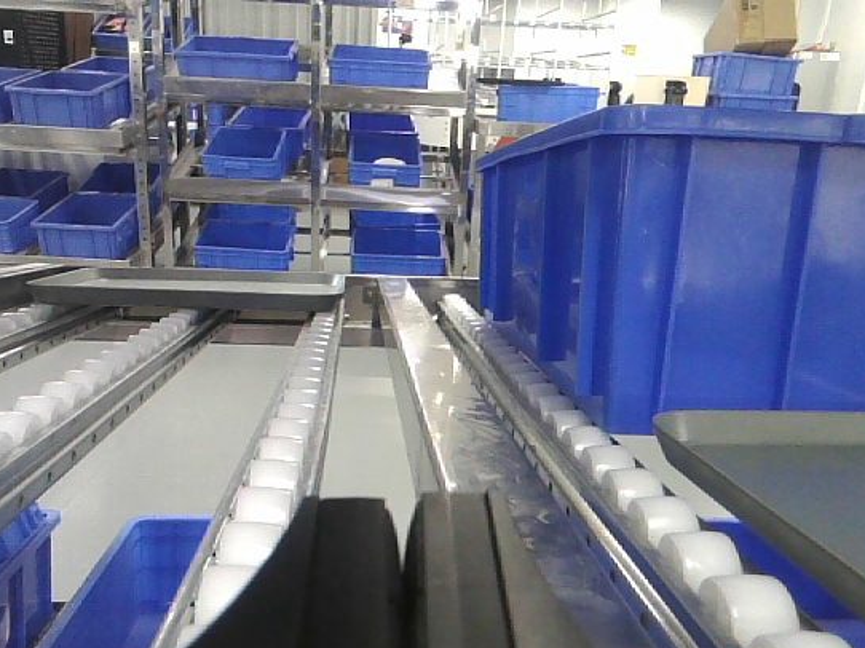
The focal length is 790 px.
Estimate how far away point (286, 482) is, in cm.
35.4
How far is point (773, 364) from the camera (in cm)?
41.8
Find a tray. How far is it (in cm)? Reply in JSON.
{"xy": [187, 288], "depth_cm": 87.4}
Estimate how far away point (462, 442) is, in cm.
43.3
